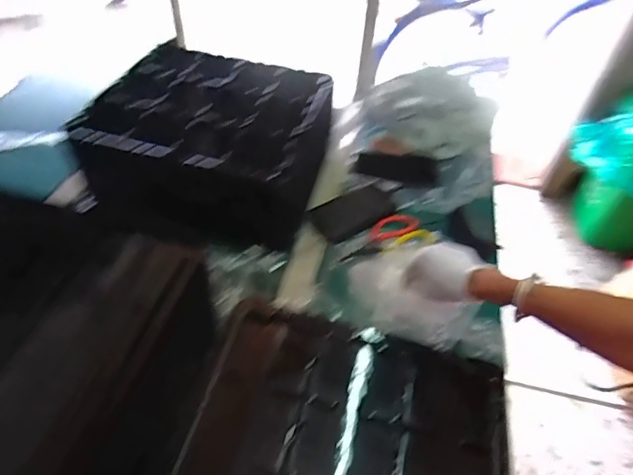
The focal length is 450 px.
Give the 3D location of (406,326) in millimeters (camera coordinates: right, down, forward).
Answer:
(124, 123, 628)

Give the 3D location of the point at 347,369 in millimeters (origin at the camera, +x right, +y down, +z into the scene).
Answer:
(37, 157, 537)

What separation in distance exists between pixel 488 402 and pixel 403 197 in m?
0.410

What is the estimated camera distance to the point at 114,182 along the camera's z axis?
73.2 centimetres

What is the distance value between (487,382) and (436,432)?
0.289 feet

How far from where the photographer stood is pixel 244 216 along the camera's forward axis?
0.749m

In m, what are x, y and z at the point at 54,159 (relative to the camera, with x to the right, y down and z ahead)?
(-0.518, -0.153, 0.899)

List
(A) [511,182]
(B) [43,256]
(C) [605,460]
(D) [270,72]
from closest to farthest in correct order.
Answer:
(B) [43,256], (D) [270,72], (C) [605,460], (A) [511,182]

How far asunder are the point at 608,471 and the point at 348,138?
118.4cm

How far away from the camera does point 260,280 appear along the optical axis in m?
0.686

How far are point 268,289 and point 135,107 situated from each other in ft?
1.205

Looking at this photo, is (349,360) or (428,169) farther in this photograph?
(428,169)

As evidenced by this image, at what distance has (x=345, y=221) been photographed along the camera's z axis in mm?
777

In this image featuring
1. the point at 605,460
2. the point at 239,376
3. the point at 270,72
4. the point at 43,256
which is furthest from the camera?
the point at 605,460

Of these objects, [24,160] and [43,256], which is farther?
[24,160]

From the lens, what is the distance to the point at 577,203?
1903mm

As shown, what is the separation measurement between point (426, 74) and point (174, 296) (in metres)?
0.664

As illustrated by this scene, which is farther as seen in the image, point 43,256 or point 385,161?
point 385,161

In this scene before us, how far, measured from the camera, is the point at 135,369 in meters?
0.548

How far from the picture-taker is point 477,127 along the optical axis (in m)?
0.949

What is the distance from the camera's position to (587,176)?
5.984ft

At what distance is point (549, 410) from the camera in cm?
136.3

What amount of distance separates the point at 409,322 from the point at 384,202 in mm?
265
